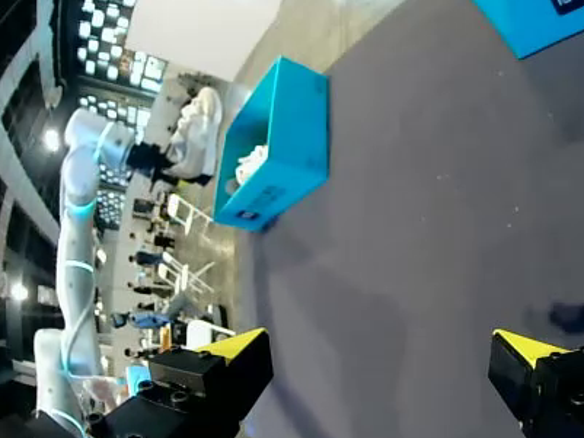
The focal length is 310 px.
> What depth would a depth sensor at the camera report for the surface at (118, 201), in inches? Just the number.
282.2
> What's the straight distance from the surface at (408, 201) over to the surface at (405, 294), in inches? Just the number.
5.3
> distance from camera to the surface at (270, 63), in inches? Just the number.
165.7
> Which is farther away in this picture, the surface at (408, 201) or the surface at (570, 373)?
surface at (408, 201)
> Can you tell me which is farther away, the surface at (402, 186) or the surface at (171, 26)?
surface at (171, 26)
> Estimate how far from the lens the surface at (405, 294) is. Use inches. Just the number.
15.3
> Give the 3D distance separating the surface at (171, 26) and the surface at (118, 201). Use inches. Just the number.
172.6
